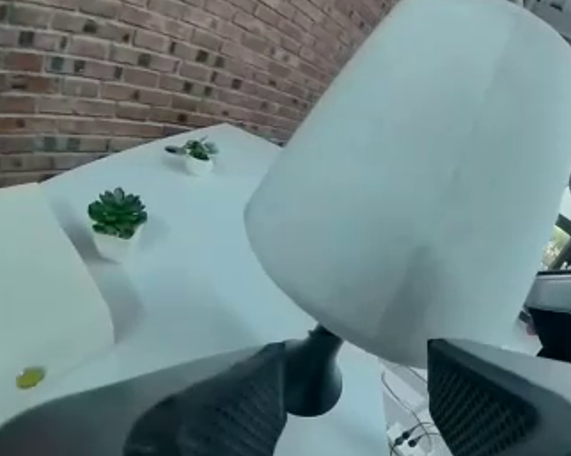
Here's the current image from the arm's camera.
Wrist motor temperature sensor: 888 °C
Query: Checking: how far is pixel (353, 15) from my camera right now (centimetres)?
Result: 113.6
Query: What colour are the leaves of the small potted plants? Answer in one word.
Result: Green
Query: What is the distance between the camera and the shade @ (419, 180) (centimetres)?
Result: 10.0
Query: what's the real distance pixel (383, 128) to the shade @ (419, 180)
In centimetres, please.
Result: 2.8
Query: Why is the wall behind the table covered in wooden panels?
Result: The wall isn't covered in wooden panels; it is made of brick.
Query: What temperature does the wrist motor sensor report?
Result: The wrist motor sensor reports 888 °C.
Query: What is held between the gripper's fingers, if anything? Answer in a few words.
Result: Nothing that can be seen
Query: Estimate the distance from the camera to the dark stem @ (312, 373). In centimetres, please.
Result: 27.7
